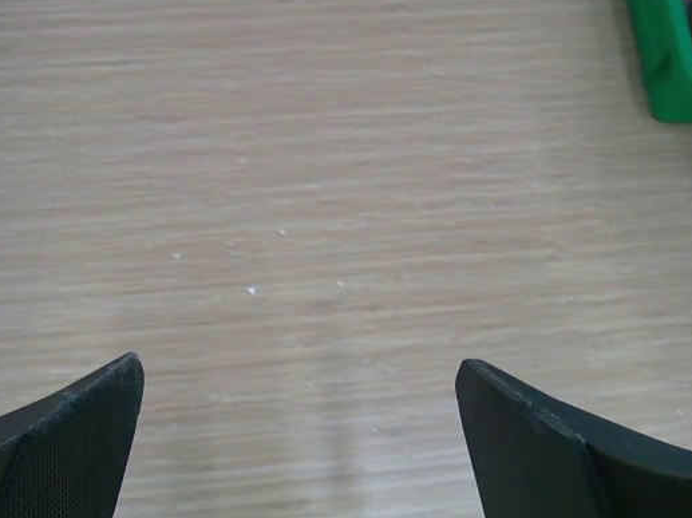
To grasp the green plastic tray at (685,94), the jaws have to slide right.
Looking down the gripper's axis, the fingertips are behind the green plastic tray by 0.31 m.
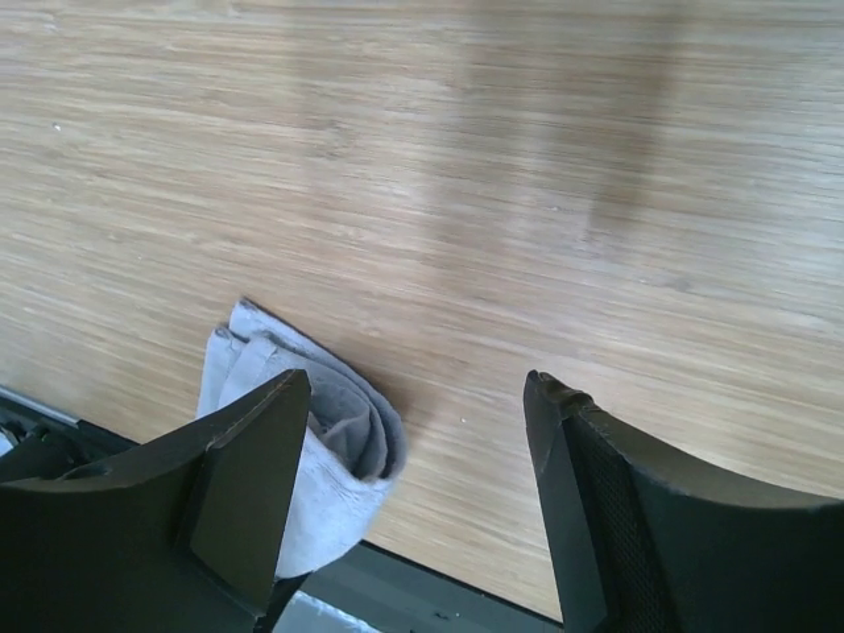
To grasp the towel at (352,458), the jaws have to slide left.
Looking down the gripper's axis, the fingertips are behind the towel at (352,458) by 0.03 m.
